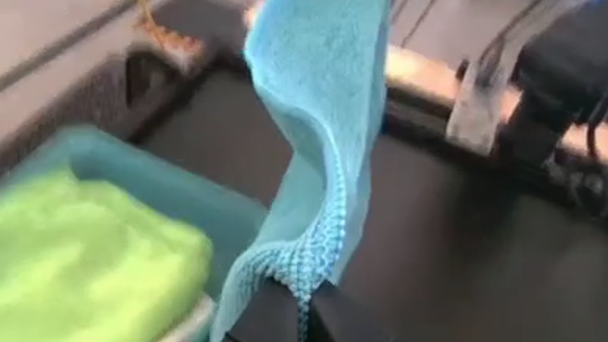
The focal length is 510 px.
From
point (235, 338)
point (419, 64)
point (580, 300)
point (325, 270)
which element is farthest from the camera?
point (419, 64)

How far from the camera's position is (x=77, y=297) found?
31.0 cm

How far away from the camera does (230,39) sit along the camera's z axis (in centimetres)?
62.3

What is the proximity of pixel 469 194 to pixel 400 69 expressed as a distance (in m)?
0.214

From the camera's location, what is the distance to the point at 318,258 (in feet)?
0.334

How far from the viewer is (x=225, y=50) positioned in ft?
1.992

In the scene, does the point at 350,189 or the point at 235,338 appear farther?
the point at 350,189

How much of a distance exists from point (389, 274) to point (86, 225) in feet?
0.826

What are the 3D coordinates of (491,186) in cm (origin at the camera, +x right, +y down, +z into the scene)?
(19.3, 1.7, 54.9)

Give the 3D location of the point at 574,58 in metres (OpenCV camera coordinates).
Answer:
(0.239, -0.099, 0.486)

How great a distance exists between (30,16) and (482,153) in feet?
6.952

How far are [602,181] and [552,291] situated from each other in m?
0.151

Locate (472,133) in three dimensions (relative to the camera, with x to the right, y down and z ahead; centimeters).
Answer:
(18.0, -3.9, 57.3)

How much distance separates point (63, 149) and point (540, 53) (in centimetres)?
43.5

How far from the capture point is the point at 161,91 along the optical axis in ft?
1.765

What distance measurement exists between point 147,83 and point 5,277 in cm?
30.4

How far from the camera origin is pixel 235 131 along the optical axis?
0.536m

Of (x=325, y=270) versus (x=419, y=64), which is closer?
(x=325, y=270)

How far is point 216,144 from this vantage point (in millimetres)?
516

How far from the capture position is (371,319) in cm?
8.1

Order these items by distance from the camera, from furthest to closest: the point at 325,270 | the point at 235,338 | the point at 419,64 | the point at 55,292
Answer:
the point at 419,64 → the point at 55,292 → the point at 325,270 → the point at 235,338

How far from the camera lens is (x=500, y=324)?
42.6 centimetres

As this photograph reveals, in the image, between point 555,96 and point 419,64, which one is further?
point 419,64
